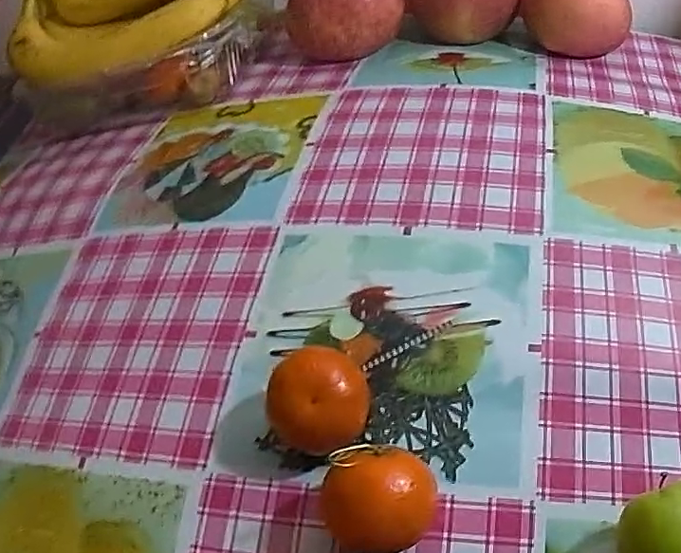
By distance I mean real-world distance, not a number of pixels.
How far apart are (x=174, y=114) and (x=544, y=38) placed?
246 millimetres

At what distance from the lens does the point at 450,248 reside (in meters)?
0.26

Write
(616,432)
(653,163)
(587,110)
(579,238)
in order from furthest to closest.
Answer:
(587,110)
(653,163)
(579,238)
(616,432)

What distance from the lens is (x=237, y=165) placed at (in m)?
0.32

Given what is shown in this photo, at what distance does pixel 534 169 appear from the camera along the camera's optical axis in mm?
279

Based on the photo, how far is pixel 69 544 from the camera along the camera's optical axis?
199 millimetres

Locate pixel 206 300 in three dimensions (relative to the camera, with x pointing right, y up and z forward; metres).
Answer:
(-0.061, -0.008, 0.263)

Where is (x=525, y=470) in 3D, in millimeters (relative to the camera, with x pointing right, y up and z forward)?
(63, -66, 183)

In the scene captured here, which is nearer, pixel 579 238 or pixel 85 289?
pixel 579 238

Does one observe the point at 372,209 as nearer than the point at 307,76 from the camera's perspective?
Yes

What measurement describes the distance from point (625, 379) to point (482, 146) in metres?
0.15

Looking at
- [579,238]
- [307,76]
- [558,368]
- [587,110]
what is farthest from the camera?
[307,76]

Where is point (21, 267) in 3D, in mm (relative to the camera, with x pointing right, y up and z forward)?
(-193, 19, 316)

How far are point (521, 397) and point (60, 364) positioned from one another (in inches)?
8.35

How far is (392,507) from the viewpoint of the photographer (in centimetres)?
15.6

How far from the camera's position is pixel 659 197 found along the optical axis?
25.7cm

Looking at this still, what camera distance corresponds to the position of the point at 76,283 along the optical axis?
0.29 meters

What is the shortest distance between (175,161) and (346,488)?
24.3 centimetres

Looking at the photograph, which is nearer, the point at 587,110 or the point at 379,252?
the point at 379,252

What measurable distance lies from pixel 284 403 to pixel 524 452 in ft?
0.28

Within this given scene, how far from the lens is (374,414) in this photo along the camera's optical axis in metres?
0.21

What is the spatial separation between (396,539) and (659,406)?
0.11 meters

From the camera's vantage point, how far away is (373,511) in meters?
0.16
